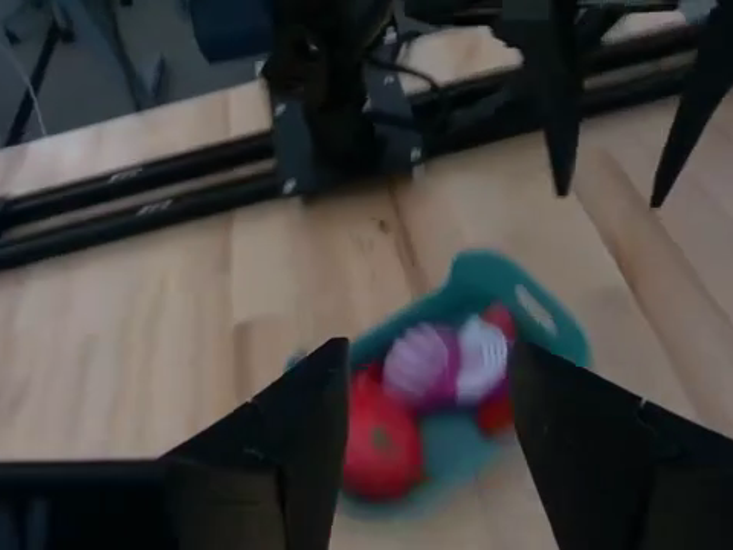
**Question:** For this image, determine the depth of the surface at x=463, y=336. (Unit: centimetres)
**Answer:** 28.7

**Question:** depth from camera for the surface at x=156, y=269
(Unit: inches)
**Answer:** 16.6

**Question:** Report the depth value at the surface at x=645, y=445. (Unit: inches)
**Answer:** 2.4

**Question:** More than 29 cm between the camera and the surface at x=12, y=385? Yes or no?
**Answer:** yes

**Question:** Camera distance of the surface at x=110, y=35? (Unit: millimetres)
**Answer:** 1836

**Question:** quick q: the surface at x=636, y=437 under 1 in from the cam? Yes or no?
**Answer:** no

